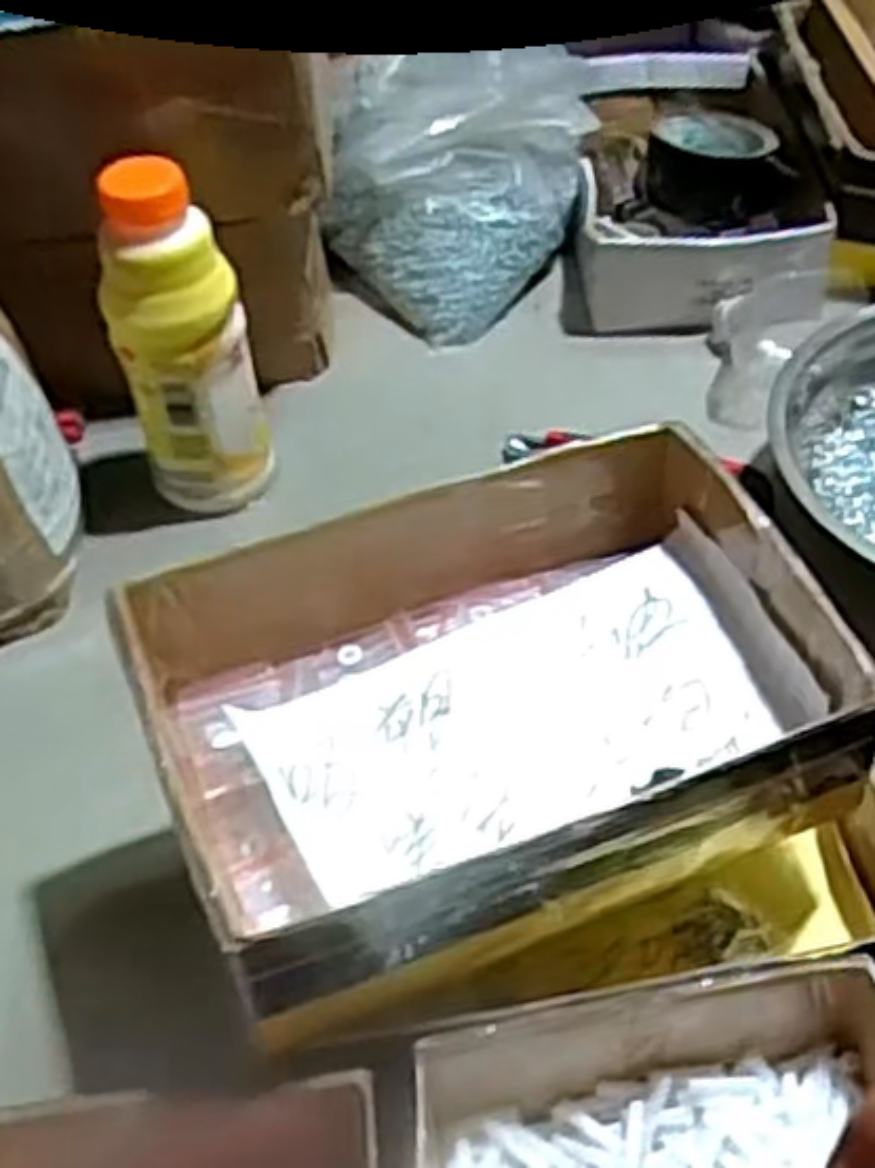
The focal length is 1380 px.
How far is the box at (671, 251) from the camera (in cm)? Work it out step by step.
Opposite edges: (698, 52), (698, 333)
Real size ≈ 19.5 cm
Apparent size = 333 - 52 = 281 px
Depth = focal length * real size / apparent size = 1380 * 19.5 / 281 = 95.8 cm
